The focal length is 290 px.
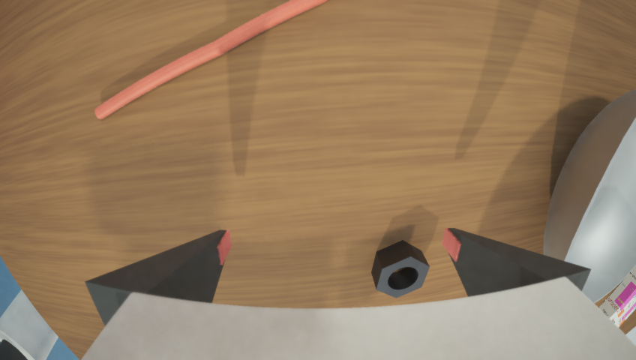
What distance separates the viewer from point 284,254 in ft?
0.466

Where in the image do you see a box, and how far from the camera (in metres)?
(619, 299), 0.203 metres

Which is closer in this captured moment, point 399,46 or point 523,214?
point 399,46

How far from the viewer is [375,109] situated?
11.3 centimetres

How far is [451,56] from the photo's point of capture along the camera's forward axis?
4.11 inches

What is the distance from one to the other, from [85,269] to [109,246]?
0.040m

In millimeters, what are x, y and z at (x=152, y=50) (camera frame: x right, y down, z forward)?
(-67, -52, 96)

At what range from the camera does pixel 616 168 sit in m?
0.129

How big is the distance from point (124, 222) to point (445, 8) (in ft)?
0.597

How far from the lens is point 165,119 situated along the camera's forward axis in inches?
4.30

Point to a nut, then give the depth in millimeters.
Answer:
[401, 277], 147 millimeters

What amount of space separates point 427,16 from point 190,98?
100mm

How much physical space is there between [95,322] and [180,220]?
15.7 centimetres

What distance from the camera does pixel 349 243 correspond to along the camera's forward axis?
141 mm

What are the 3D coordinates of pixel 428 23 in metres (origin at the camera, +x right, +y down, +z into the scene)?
(0.044, -0.062, 0.098)

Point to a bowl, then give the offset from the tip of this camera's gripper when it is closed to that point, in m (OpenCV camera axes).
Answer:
(610,207), offset (0.213, -0.004, 0.023)

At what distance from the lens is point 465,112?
115mm

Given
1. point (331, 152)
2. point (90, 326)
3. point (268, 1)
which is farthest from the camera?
point (90, 326)

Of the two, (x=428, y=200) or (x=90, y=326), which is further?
(x=90, y=326)

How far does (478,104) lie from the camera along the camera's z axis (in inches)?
4.47
